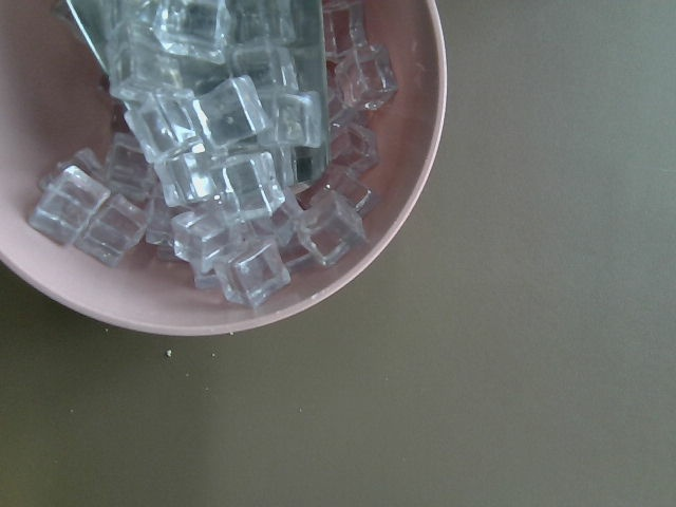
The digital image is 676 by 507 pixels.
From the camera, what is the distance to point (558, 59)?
0.990 ft

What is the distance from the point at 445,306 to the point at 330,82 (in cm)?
14.9

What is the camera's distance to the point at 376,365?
0.980ft

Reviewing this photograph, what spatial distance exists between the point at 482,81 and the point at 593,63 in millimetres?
72

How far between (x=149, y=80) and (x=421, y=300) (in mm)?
191

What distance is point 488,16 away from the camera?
297mm

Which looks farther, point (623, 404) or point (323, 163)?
point (623, 404)

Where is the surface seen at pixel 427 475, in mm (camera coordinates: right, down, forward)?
(55, 139, 304)

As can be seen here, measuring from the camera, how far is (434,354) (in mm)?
302

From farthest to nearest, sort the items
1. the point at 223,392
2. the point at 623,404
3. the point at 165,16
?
the point at 623,404 → the point at 223,392 → the point at 165,16

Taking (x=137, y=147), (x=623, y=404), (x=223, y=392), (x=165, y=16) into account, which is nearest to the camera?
(x=165, y=16)

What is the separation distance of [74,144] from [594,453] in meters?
0.36

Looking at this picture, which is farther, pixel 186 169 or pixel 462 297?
pixel 462 297

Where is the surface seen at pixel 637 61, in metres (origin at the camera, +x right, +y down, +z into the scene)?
(0.187, -0.120, 0.306)

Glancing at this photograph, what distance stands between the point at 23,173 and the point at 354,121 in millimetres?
156

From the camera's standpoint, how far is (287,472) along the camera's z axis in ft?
0.97

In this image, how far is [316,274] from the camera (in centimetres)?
21.7

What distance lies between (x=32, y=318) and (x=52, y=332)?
1.4 cm

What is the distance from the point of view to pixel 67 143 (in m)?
0.24

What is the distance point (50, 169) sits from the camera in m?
0.23

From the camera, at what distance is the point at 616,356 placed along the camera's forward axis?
31.1 cm

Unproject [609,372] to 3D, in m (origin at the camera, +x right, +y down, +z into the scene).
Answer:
(0.173, 0.077, 0.311)

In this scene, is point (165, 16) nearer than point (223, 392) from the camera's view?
Yes
